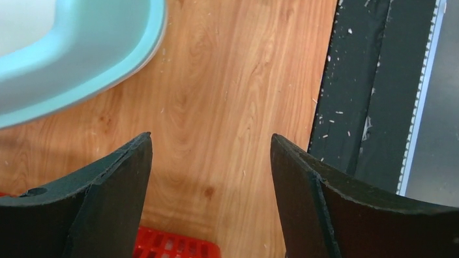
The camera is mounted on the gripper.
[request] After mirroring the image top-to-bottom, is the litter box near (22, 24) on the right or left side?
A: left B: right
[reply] A
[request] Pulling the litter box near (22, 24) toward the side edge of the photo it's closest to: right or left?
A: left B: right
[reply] A
